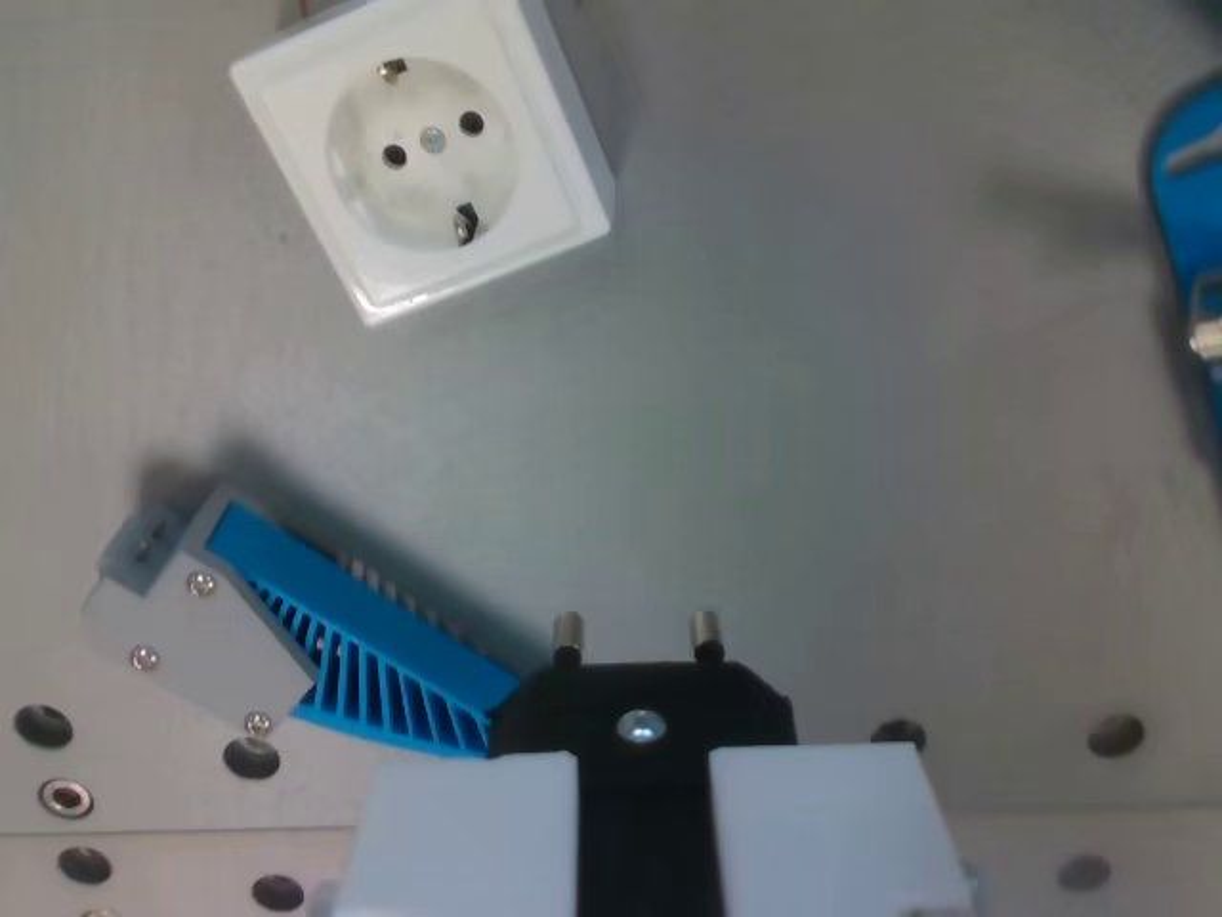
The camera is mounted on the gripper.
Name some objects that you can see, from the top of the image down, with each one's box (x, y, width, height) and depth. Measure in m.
white power socket: [233, 0, 382, 325]; 0.259 m
blue metal part: [208, 502, 309, 255]; 0.327 m

